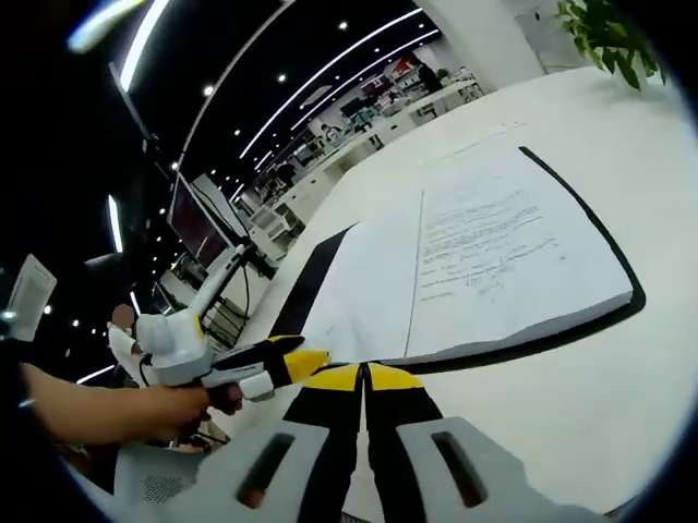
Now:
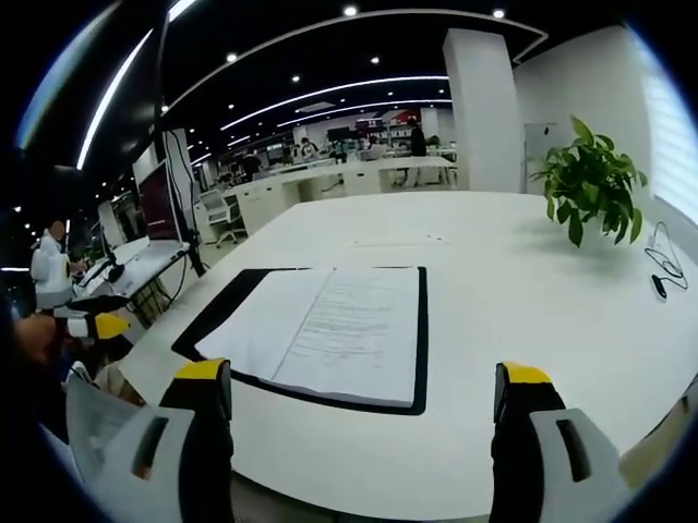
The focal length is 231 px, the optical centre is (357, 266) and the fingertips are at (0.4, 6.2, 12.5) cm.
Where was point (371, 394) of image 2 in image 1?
[580, 302]
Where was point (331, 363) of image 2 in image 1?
[489, 287]
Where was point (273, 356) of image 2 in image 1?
[396, 320]
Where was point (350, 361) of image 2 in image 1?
[517, 270]
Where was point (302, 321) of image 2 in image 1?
[416, 255]
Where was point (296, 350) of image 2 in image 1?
[426, 293]
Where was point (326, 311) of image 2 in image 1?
[442, 227]
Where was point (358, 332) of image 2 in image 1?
[503, 231]
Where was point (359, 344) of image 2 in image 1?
[515, 244]
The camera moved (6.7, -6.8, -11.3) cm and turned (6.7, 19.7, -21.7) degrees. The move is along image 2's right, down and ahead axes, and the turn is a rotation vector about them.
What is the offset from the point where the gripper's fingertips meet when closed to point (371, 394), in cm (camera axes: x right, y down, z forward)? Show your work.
Same point in image 1: (580, 302)
Lens distortion: too large to triangulate
Depth ≈ 23.9 cm
Right of the camera ≈ 1.5 cm
Down from the camera ≈ 14.8 cm
Offset = (right, down, depth) - fingertips = (1.5, 14.8, 23.9) - (0.4, 6.2, 12.5) = (1.1, 8.6, 11.4) cm
Between the fingers? no
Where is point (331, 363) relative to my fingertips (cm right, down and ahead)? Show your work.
Same point in image 1: (489, 287)
Lens distortion: too large to triangulate
Depth ≈ 28.8 cm
Right of the camera ≈ -3.6 cm
Down from the camera ≈ 12.9 cm
Offset = (right, down, depth) - fingertips = (-3.6, 12.9, 28.8) - (0.4, 6.2, 12.5) = (-4.0, 6.7, 16.3) cm
Between the fingers? no
